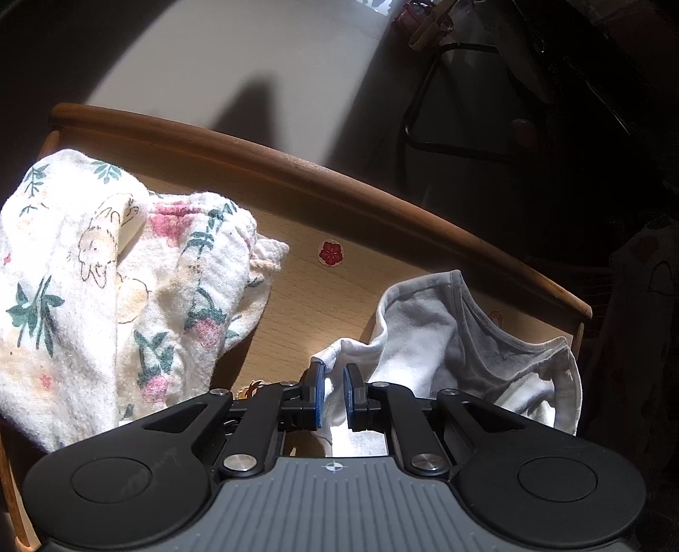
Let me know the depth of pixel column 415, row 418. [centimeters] 7.6cm
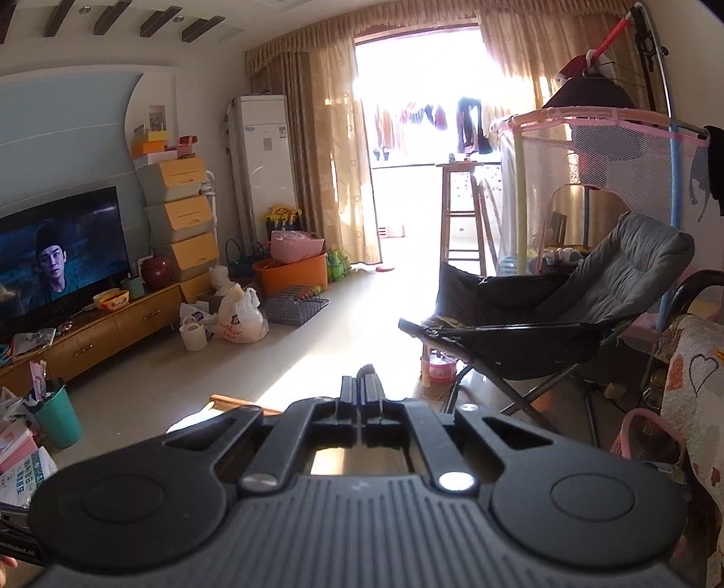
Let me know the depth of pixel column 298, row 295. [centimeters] 210.0cm
